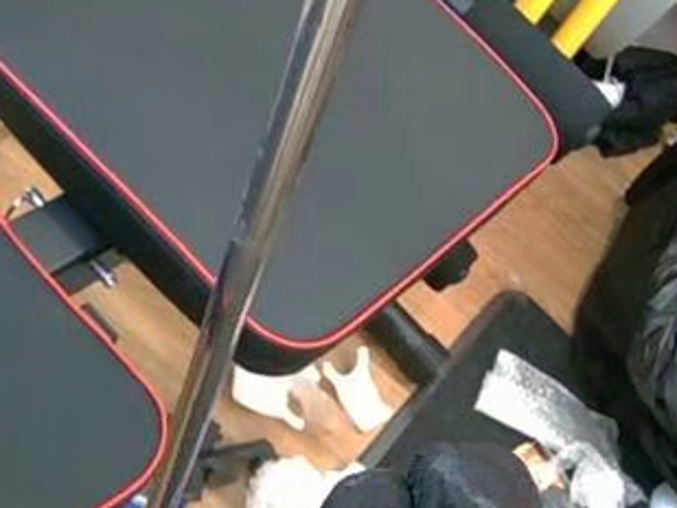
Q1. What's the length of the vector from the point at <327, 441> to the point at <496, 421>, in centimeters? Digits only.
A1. 20.7

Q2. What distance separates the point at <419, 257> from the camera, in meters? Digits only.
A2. 0.470

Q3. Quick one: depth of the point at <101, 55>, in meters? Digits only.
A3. 0.470

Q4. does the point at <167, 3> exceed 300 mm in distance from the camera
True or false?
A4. True

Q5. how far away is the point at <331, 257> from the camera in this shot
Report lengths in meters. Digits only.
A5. 0.447

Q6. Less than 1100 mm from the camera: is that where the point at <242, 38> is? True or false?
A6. True

